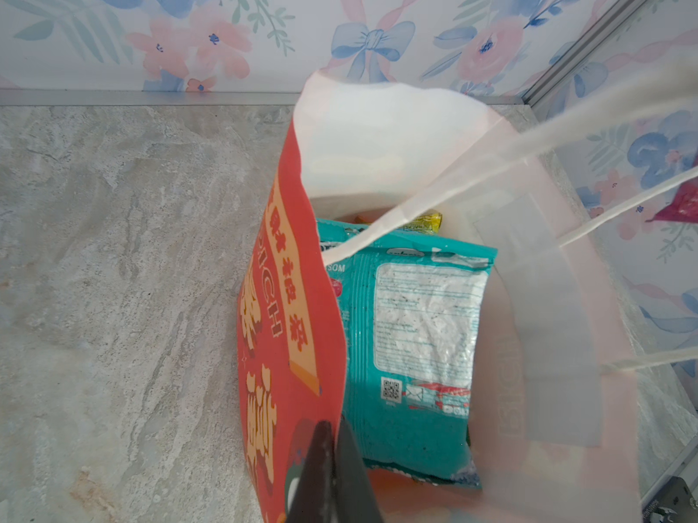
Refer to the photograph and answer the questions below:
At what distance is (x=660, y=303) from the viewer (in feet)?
2.115

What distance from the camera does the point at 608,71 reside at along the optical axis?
64.3 centimetres

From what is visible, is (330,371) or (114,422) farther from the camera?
(114,422)

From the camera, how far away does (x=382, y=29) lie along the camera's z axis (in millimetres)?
462

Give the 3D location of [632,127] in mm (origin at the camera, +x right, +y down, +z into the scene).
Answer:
(578, -255, 630)

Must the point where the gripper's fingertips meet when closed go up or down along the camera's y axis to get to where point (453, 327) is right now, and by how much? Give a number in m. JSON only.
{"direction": "up", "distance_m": 0.020}

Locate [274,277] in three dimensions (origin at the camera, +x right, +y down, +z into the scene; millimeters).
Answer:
(-32, 6, 121)

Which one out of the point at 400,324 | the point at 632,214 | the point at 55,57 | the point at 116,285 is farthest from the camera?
the point at 632,214

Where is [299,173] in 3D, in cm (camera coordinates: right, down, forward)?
(-1.7, -2.7, 9.8)

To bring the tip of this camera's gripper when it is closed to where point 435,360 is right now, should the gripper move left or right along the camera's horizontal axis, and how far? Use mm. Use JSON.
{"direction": "right", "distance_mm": 52}

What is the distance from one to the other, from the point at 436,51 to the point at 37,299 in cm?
65.8

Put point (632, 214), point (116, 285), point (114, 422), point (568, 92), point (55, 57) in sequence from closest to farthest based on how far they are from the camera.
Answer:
point (114, 422)
point (116, 285)
point (55, 57)
point (632, 214)
point (568, 92)

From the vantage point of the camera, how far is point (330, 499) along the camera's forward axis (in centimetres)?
6.6

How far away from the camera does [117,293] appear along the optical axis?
29.5cm

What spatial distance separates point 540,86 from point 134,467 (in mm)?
995

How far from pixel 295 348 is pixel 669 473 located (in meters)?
0.741

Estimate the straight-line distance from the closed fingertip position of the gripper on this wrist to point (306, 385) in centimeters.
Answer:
1.7

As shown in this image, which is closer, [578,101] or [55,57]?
[55,57]

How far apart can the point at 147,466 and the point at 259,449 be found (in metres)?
0.187

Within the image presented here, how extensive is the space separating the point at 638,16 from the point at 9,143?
101.4 cm

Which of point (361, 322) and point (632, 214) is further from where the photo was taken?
point (632, 214)

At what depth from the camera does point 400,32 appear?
48.0 cm

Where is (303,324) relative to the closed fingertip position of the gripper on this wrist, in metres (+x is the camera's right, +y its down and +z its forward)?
(-0.011, -0.032, 0.006)

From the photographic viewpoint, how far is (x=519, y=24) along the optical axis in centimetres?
55.9

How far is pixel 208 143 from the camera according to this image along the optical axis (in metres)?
0.389

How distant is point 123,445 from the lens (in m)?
0.258

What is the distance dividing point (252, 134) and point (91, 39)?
191 millimetres
